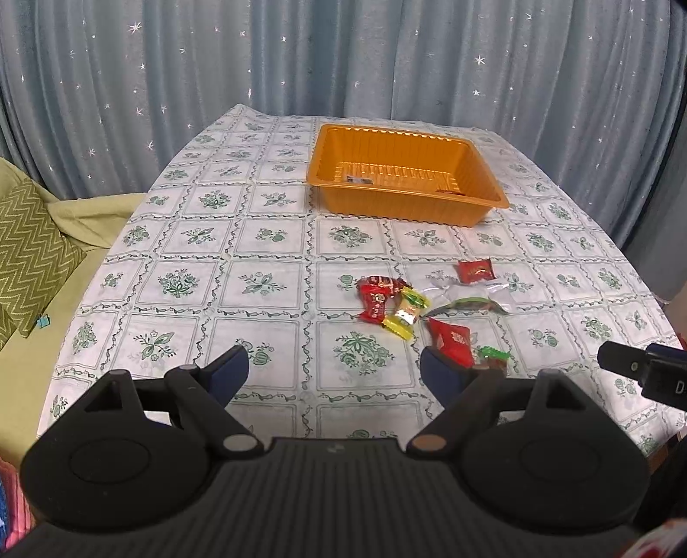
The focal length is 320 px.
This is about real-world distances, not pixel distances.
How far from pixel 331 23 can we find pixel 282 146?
43.1 centimetres

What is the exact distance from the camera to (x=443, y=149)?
0.529 metres

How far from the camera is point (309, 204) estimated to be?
1.503 ft

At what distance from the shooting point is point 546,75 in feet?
2.436

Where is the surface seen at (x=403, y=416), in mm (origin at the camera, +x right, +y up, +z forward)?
(50, -112, 245)

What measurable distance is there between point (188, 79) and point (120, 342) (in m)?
0.785

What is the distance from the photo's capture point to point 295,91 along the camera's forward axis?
0.793 m

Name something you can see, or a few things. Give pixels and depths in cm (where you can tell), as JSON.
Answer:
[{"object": "yellow candy", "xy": [406, 312], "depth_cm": 30.4}, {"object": "orange plastic tray", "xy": [406, 202], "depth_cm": 41.2}, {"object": "green cushion", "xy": [27, 258]}]

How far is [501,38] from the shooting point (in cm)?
63.2

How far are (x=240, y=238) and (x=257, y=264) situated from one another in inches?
2.33

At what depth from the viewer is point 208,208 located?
442mm

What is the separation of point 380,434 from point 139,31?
1023mm

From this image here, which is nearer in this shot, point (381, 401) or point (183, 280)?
point (381, 401)

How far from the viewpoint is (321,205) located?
0.460 meters

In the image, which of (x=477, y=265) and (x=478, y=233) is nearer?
(x=477, y=265)

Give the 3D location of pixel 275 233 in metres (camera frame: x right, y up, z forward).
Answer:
(-0.088, 0.058, 0.407)

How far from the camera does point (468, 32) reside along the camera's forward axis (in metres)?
0.652

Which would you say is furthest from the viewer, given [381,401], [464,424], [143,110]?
[143,110]
